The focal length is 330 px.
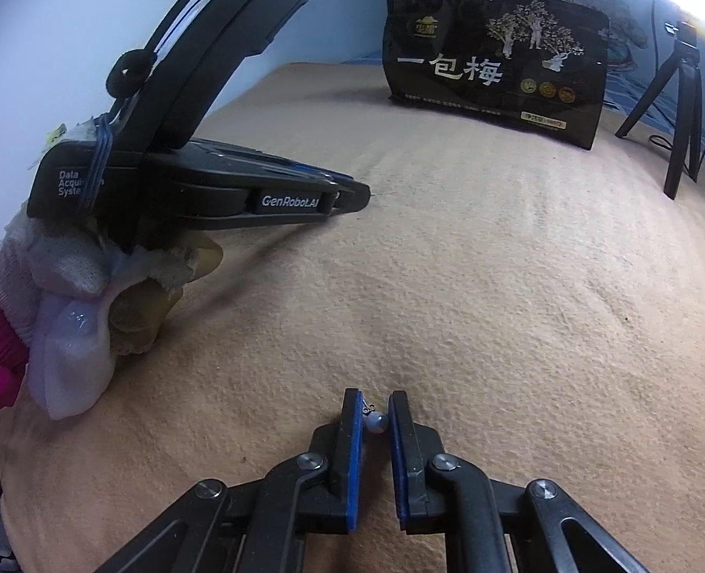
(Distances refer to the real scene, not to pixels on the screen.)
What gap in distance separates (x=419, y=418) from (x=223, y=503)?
7.9 centimetres

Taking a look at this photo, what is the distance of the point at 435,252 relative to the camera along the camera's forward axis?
0.555ft

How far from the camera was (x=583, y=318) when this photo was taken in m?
0.129

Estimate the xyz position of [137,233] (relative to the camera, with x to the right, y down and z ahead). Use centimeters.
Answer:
(-7.6, -2.0, 9.6)

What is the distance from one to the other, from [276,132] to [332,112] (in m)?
0.068

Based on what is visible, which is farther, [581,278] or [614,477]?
[581,278]

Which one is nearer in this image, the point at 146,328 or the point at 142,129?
the point at 142,129

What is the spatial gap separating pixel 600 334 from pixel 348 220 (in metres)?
0.154

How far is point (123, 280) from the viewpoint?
109 mm

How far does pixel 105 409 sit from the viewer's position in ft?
0.442

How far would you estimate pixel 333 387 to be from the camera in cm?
12.9

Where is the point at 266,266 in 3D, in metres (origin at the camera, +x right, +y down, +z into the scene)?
(-0.048, -0.012, 0.180)

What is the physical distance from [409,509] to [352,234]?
15.0 cm

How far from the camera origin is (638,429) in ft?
0.290

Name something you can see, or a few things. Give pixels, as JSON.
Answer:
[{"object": "white glove", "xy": [65, 272]}]

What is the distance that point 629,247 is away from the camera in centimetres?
15.4

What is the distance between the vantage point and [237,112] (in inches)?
15.50

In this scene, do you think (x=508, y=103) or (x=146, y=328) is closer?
(x=146, y=328)
